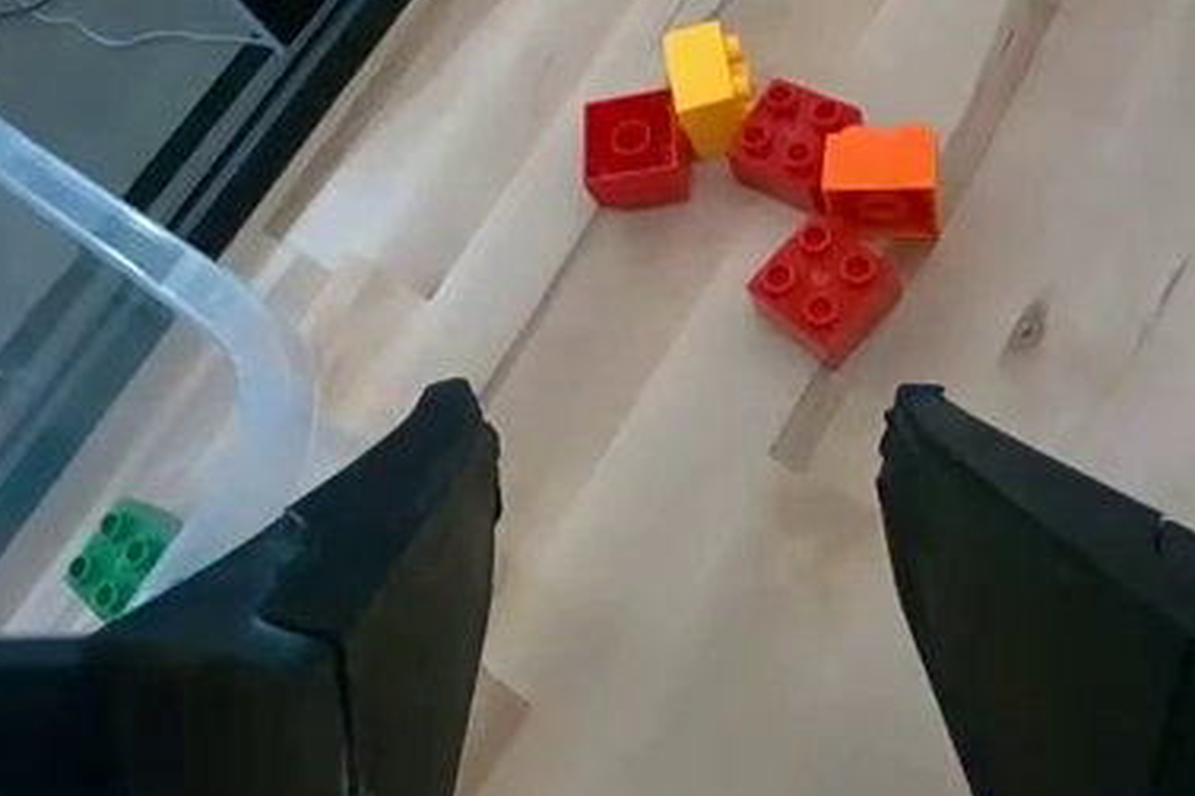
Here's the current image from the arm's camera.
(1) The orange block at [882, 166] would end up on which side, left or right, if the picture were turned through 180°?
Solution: Left
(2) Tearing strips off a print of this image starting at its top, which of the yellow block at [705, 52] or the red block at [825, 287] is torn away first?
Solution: The yellow block
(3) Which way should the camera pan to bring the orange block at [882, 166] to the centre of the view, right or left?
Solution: Right
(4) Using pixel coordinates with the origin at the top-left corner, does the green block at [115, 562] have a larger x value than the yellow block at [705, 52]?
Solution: No
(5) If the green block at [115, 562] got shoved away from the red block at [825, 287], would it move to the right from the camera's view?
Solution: No
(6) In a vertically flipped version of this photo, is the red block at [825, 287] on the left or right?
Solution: Right
